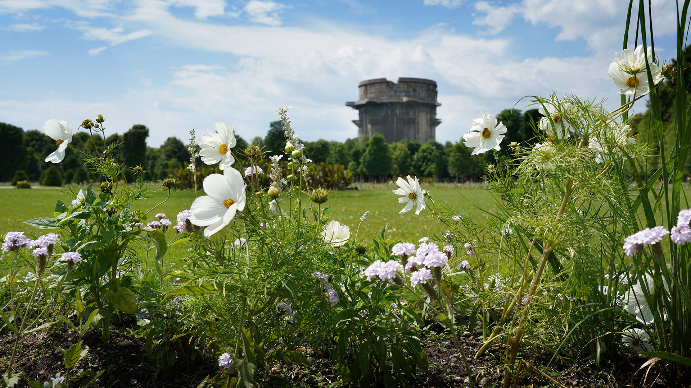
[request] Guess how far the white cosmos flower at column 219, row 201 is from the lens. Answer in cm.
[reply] 52.1cm
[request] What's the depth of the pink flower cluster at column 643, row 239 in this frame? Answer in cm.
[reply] 50.5cm
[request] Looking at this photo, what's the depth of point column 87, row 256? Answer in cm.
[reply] 57.0cm
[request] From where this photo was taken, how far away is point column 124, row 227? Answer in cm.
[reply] 56.3cm
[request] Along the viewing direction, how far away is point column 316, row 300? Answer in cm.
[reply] 53.8cm
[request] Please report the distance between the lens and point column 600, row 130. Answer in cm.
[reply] 54.4cm
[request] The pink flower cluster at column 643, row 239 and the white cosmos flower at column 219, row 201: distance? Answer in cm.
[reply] 44.9cm
